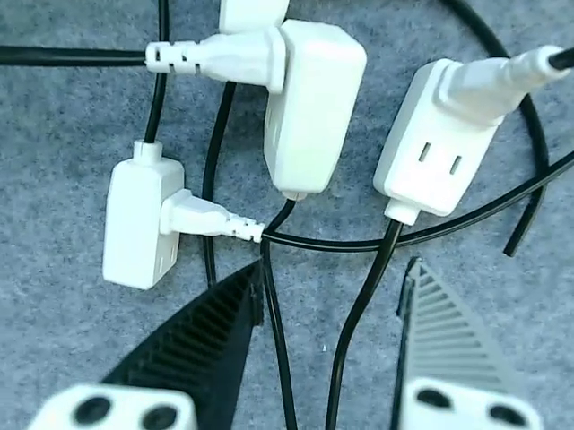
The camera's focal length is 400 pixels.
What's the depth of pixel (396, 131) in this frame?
The camera is 14.1 cm from pixel (396, 131).

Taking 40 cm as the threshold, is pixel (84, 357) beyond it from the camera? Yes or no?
No

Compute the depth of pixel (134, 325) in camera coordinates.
Looks like 20.0 cm.

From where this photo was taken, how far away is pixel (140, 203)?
14.8 cm, roughly.

